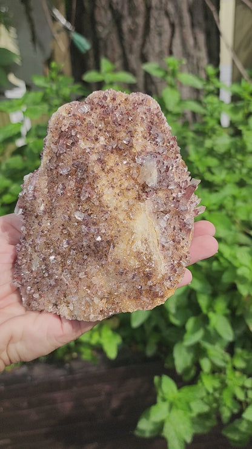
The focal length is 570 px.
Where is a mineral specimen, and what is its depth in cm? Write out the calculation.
Location: (105, 211)
Endpoints: (82, 318), (131, 94)
Size in pixels = √((131 - 82)² + (318 - 94)²) = 229 px
True size ≈ 15.0 cm
Distance from the camera = focal length × true size / size in pixels = 570 × 15.0 / 229 = 37.3 cm
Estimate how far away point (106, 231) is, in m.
0.368
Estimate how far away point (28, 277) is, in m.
0.391
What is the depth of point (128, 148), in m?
0.373
